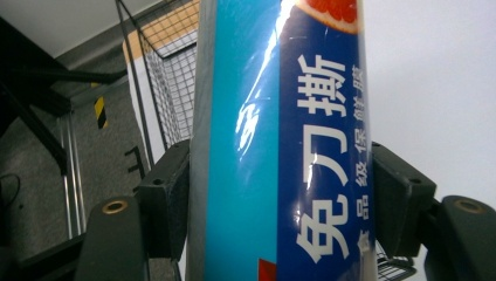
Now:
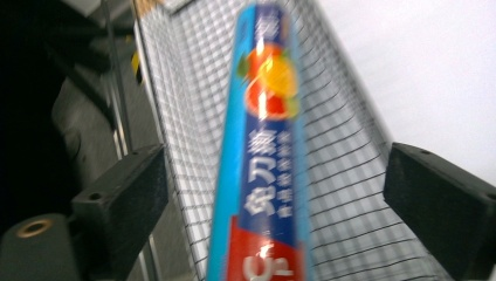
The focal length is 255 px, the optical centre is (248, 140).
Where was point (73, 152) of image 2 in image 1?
[8, 199]
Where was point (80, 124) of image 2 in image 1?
[22, 169]
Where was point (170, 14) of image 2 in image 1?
[162, 58]
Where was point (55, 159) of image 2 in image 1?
out of view
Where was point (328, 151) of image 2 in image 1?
hidden
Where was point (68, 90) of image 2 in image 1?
[14, 132]
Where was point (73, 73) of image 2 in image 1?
[26, 114]
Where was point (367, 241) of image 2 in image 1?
hidden
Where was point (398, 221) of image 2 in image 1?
hidden
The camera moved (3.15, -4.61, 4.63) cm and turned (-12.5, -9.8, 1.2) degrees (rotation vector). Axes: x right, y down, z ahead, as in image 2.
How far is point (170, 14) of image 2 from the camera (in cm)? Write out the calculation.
In image 1: (162, 58)
Lens distortion: small
Corrected for the turn = (162, 58) rotated by (12.5, 9.8, -1.2) degrees = (200, -2)
Shift in x = 200 - 170 = 30 px
Pixels from centre = 200 - 248 = -48 px
Depth = (focal length * move right - pixels from centre * move ahead) / shift = (255 * 3.15 - (-48) * 4.63) / 30 = (803.25 - (-222.24)) / 30 = 1025.49 / 30 = 34.2 cm
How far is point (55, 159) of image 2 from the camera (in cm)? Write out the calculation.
In image 1: out of view, so can't triangulate
Estimated depth ≈ 132.9 cm
